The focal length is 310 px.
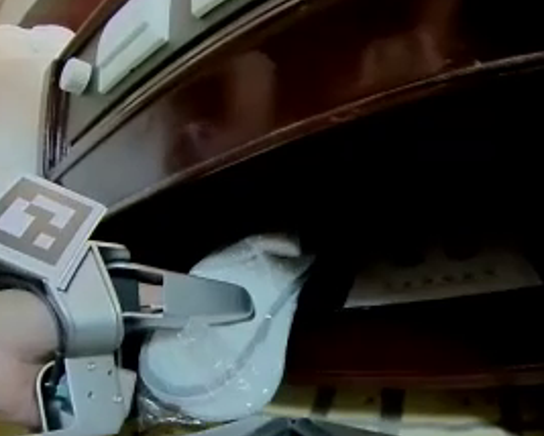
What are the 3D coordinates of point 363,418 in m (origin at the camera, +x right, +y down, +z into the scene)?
(0.101, 0.220, 0.286)

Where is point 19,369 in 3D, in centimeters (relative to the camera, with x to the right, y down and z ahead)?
(-14.1, 7.8, 13.0)

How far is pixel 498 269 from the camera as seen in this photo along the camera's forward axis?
0.857 feet

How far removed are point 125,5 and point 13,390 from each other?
1.044 ft

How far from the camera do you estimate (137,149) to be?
235 millimetres

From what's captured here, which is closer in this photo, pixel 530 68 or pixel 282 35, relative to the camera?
pixel 530 68

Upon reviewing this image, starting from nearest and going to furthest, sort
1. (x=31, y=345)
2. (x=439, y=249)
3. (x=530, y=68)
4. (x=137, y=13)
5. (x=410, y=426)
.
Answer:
(x=530, y=68)
(x=31, y=345)
(x=137, y=13)
(x=410, y=426)
(x=439, y=249)

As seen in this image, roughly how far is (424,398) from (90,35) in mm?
540

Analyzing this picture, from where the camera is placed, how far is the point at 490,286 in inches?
9.66

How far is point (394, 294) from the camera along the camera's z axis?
29.8 centimetres

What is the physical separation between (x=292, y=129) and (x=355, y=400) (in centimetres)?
31.1

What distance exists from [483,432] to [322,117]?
0.311 m

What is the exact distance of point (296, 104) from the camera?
170 millimetres

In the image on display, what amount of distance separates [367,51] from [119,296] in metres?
0.202

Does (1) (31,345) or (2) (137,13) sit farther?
(2) (137,13)

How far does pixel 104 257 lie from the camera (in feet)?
0.599

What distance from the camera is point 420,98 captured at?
14.0cm

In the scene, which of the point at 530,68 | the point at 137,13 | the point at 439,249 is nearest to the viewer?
the point at 530,68

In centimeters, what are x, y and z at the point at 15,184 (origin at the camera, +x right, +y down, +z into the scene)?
(-16.3, -2.6, 16.7)

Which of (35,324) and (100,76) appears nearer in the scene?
(35,324)

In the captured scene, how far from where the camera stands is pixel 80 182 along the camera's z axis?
11.24 inches

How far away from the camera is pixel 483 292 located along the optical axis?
24.2cm

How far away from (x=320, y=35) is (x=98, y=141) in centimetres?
20.2
